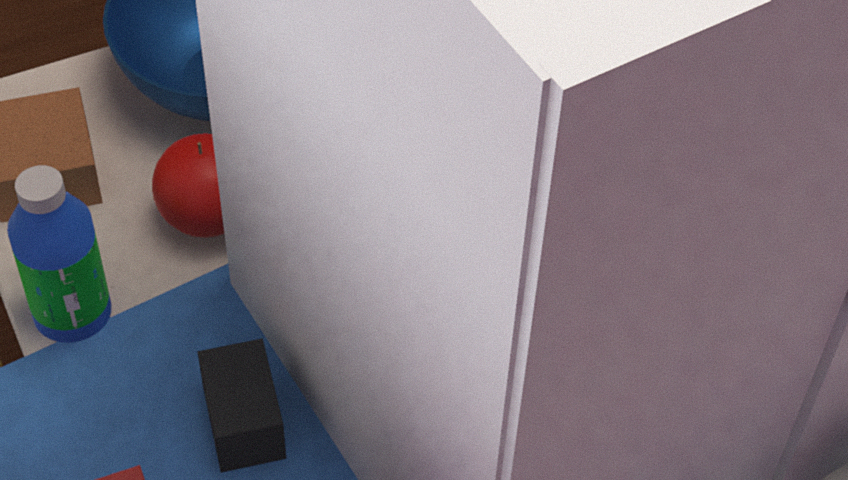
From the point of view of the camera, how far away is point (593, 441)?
775 mm

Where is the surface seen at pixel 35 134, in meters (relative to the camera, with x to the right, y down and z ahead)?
(-0.287, -0.078, 1.129)

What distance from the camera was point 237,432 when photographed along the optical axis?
97.4 centimetres

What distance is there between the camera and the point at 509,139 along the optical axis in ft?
1.93

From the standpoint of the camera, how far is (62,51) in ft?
4.38

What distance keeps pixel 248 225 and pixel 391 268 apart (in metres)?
0.24

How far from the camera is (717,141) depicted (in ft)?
2.05

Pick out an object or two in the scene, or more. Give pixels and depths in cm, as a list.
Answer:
- bottle (58, 258): 99.6 cm

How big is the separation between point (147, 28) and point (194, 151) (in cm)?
18.5

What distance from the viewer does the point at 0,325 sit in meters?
1.57

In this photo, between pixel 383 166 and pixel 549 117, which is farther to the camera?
pixel 383 166

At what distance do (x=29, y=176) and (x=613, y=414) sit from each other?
1.407ft

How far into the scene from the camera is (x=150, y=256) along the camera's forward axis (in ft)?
3.67

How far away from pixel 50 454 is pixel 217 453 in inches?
4.60

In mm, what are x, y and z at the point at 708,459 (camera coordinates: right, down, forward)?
(164, 127, 884)

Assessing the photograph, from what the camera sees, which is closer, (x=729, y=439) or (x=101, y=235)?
(x=729, y=439)

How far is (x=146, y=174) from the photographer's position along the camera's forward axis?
1.17 metres

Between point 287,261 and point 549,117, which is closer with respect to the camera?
point 549,117
